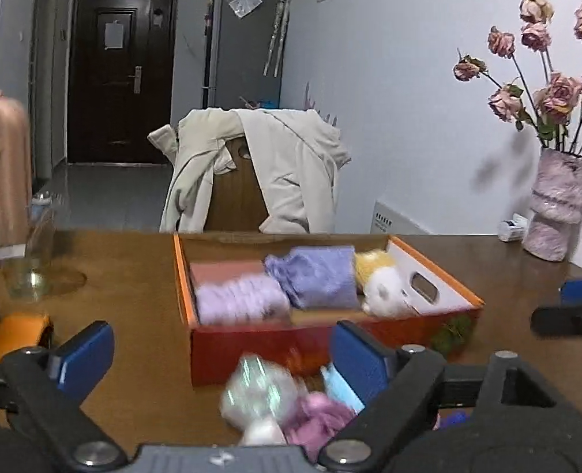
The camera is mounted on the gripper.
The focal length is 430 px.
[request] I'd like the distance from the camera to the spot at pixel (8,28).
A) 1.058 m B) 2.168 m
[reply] B) 2.168 m
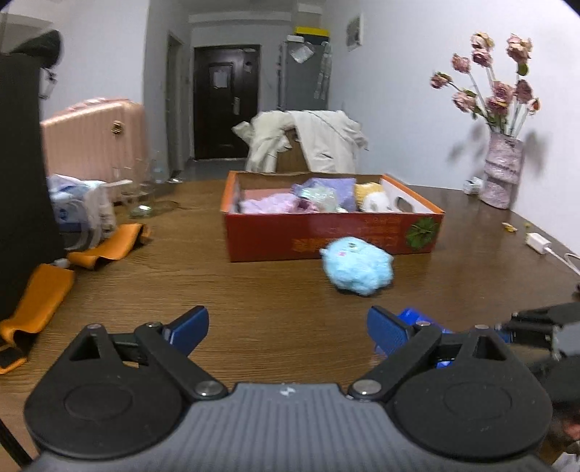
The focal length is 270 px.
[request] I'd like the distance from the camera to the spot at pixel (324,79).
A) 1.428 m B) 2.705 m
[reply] B) 2.705 m
